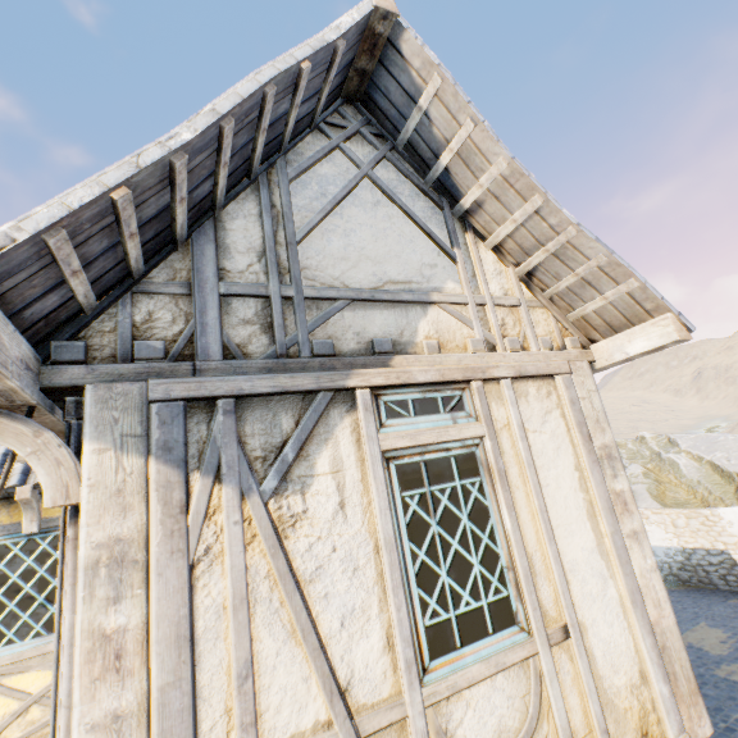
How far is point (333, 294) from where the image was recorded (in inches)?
123

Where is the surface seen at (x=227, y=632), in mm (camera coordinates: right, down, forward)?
(-718, 1337, 2171)

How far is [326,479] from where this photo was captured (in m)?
2.60

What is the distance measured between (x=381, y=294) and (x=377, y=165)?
1.40 meters

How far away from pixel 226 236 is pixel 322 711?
2.96 metres

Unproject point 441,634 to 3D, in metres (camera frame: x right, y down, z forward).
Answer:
(0.45, 1.64, 2.59)

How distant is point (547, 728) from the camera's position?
2668 mm

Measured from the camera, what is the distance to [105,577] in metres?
2.05

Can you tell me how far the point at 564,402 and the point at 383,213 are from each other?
2346mm

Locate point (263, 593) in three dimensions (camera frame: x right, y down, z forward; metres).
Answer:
(-0.57, 1.21, 2.28)

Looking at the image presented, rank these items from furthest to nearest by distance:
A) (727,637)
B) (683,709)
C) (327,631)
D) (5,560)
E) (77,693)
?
(727,637) → (5,560) → (683,709) → (327,631) → (77,693)

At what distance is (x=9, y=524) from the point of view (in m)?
5.47

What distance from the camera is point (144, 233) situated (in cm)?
237

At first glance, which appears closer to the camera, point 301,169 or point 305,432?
point 305,432

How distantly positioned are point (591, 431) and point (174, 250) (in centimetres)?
369

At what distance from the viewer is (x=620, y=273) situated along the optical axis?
140 inches

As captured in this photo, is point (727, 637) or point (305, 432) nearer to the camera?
point (305, 432)

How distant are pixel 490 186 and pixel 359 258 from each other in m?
1.42

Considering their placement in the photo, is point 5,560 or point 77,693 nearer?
point 77,693

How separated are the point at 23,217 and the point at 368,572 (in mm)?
2460

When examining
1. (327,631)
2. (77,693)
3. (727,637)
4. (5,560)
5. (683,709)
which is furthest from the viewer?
(727,637)

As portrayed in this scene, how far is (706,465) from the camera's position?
21.2m

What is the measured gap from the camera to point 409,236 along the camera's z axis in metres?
3.68
